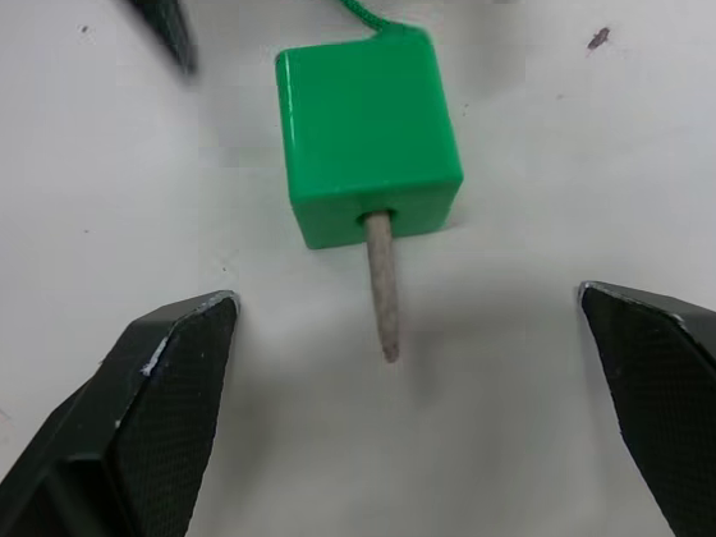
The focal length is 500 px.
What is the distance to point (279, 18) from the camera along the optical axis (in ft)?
0.384

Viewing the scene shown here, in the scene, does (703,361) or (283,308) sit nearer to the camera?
(703,361)

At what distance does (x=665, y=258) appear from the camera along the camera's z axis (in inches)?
4.03

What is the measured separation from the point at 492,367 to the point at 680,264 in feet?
0.148

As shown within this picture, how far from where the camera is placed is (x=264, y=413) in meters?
0.097

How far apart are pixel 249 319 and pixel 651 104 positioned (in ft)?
0.332

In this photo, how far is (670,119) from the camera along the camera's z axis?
0.364 ft

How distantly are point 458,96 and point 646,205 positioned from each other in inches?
1.85

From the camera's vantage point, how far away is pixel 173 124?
0.367 feet

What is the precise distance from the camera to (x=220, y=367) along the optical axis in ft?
0.304

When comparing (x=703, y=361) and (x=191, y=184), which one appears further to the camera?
(x=191, y=184)

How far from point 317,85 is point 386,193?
0.91 inches

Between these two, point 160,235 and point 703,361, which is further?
point 160,235

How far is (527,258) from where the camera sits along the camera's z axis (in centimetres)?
10.4

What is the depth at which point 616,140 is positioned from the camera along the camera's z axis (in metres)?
0.110

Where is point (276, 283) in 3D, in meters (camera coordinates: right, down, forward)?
(-0.017, 0.003, 0.104)

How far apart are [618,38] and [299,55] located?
79 mm

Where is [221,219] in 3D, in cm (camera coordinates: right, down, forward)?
(-2.9, -1.1, 10.7)

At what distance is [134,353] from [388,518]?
5.6 cm

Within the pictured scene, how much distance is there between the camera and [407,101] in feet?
0.284

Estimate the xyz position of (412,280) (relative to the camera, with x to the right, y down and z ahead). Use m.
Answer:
(0.011, 0.002, 0.104)
